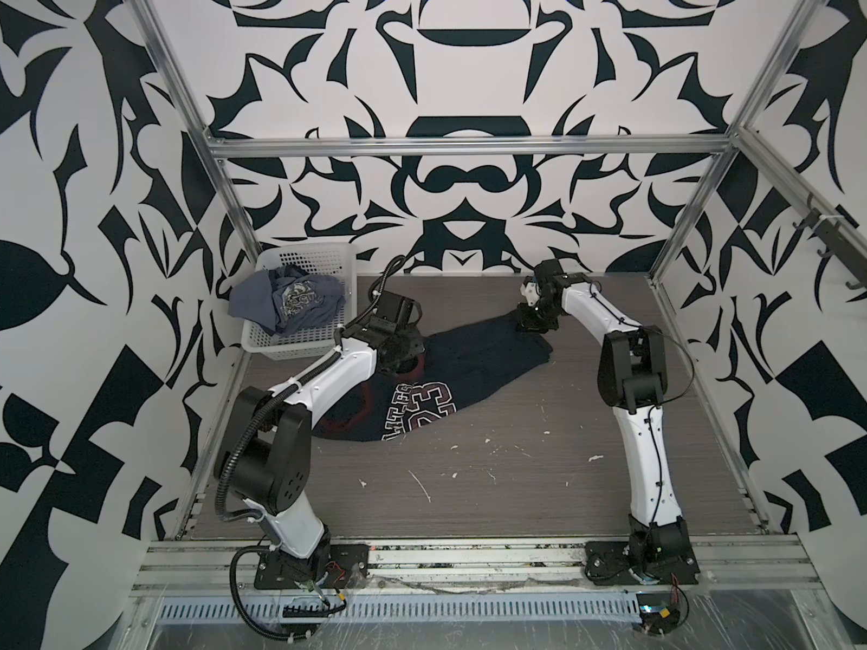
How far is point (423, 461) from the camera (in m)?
0.887
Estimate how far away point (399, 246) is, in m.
1.200
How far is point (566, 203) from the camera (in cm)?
110.1
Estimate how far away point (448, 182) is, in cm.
105.0
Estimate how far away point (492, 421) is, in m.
0.948
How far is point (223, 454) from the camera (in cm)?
48.4
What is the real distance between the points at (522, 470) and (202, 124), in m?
1.036
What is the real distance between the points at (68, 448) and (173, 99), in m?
0.694
